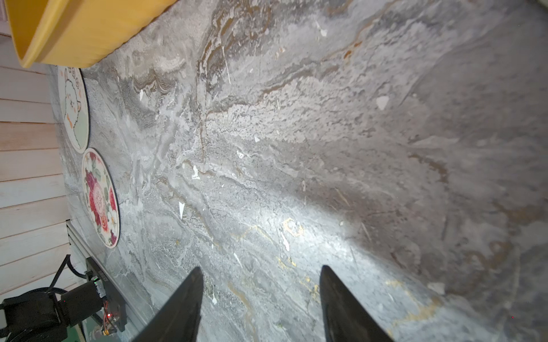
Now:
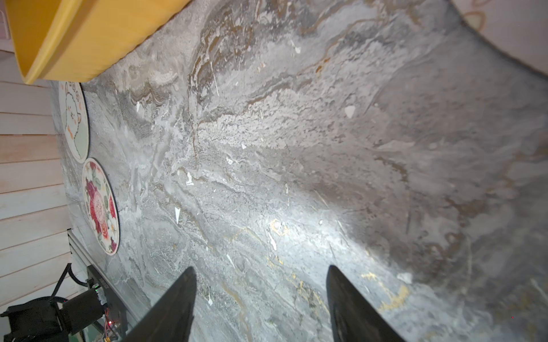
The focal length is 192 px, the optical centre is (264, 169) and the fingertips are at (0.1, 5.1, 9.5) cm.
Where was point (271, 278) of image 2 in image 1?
[281, 280]
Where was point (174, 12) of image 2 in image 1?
out of view
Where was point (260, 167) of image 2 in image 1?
[274, 162]
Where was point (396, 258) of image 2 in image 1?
[428, 265]
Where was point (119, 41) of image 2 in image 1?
[121, 24]
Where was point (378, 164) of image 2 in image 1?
[412, 162]
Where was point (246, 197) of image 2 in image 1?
[258, 194]
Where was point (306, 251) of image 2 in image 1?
[322, 254]
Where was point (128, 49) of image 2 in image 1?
[132, 32]
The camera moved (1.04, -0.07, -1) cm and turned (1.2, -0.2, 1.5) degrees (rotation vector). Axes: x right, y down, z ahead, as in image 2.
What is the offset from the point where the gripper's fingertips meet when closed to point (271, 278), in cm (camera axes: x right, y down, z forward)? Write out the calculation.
In image 1: (281, 280)
Lens distortion: small
Without the rotation = (281, 280) rotated by (-1.2, 0.2, -1.5) degrees = (285, 285)
Parallax in x = 285 - 271 = 14 px
Pixels from centre = 285 - 264 = 21 px
Depth = (focal length * move right - pixels from centre * move ahead) / parallax = (192 * 1.04 - 21 * (-1)) / 14 = (199.68 - (-21)) / 14 = 220.68 / 14 = 15.8 cm
Right of the camera ≈ 0.6 cm
Down from the camera ≈ 8.4 cm
Offset = (right, down, depth) - fingertips = (0.6, 8.4, 15.8) - (0.1, 5.1, 9.5) = (0.5, 3.3, 6.3) cm
Would closing now pinch that exact spot? no
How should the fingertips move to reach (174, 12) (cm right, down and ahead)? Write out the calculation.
In image 1: out of view, so can't triangulate
Depth by eye ≈ 15.9 cm
Right of the camera ≈ -7.4 cm
Down from the camera ≈ -12.2 cm
Offset = (right, down, depth) - fingertips = (-7.4, -12.2, 15.9) - (0.1, 5.1, 9.5) = (-7.5, -17.3, 6.4) cm
Would closing now pinch that exact spot? no
